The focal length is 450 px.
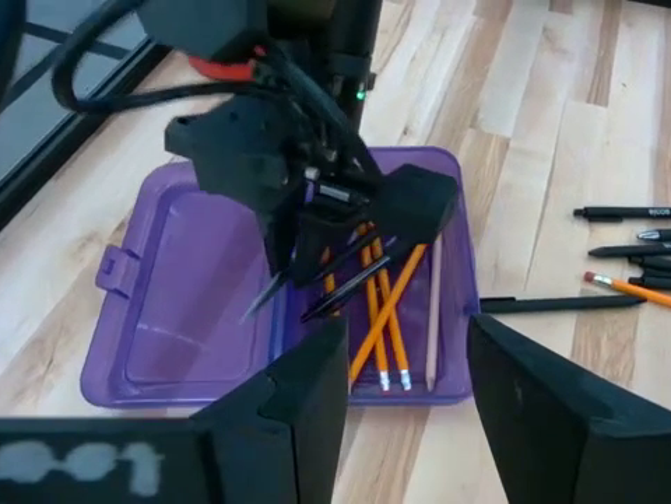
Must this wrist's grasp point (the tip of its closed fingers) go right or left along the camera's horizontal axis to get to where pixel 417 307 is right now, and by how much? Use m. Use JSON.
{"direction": "right", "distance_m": 0.046}

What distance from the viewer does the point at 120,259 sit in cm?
38.7

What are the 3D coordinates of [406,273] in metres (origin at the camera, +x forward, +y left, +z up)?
(0.356, -0.057, -0.017)

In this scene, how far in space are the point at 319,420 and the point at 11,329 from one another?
15.42 inches

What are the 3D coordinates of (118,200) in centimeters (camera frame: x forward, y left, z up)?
(43.3, 19.9, 4.7)

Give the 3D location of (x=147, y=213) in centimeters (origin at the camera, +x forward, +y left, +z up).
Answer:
(40.9, 16.3, 3.4)

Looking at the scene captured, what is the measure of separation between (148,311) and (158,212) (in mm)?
95

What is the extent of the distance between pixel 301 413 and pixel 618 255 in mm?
387

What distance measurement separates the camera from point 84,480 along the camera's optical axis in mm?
37

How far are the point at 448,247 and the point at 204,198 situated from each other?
0.224m

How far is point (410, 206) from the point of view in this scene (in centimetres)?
23.4

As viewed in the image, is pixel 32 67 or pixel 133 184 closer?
pixel 133 184

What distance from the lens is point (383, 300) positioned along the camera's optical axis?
35.2 cm

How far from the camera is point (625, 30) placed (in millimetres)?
525

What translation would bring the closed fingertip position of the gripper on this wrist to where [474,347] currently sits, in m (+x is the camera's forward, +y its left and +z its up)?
(-0.011, -0.012, -0.001)

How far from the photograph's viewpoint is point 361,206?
0.247m

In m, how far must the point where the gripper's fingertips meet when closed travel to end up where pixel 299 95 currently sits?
0.151

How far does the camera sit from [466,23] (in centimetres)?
54.8

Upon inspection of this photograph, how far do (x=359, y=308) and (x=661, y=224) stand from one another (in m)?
0.281

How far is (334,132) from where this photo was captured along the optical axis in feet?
0.740

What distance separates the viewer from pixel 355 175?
244 mm

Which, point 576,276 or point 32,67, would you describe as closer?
point 576,276

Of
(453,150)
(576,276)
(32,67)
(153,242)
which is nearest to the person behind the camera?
(576,276)

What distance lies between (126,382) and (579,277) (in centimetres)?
36.0

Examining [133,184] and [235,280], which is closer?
[235,280]

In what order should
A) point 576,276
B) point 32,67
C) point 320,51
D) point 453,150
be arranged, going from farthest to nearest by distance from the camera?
point 32,67
point 453,150
point 576,276
point 320,51

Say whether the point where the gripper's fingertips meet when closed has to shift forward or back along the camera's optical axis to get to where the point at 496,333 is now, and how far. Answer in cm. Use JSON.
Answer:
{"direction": "back", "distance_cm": 1.8}
